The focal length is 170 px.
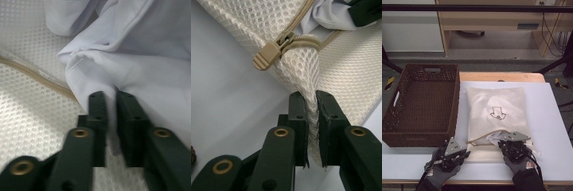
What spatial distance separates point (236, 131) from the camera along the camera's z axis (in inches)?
4.87

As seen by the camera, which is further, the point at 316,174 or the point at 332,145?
the point at 316,174

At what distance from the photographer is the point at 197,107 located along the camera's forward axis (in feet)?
0.43

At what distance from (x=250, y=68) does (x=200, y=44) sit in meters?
0.06

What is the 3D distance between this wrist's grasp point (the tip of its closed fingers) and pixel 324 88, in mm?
26

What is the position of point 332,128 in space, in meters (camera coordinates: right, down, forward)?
(0.019, 0.014, 0.070)

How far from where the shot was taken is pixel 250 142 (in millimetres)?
120

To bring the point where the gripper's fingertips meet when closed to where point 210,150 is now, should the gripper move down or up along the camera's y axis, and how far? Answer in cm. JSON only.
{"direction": "down", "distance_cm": 2.9}

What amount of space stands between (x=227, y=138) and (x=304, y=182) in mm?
59

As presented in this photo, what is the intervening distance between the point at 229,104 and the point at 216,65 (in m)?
0.04

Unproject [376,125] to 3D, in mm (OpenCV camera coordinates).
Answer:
(71, 23, 132)

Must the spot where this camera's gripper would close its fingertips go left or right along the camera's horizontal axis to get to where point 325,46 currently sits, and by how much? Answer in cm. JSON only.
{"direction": "right", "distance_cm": 2.6}

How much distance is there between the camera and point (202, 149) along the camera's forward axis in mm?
116

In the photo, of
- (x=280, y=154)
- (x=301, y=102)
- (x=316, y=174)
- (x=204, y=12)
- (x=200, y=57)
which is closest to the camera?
(x=280, y=154)

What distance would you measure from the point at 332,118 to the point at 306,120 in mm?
11

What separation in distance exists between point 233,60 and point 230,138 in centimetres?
7.2

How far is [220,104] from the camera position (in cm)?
13.5

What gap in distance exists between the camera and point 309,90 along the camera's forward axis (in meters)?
0.09

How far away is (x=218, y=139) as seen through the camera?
0.393ft

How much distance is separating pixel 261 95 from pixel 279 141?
83 mm

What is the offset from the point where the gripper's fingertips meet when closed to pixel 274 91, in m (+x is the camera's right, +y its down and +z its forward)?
(-0.023, -0.011, 0.030)

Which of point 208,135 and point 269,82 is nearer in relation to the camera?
point 208,135

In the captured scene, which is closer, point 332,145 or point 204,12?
point 332,145

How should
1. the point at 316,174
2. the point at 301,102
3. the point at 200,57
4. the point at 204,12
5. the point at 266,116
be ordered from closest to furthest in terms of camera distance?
the point at 301,102, the point at 316,174, the point at 266,116, the point at 200,57, the point at 204,12

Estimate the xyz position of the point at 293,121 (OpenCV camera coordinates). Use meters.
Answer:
(0.003, 0.011, 0.071)

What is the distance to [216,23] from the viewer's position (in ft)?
0.60

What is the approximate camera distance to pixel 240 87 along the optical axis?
0.14 metres
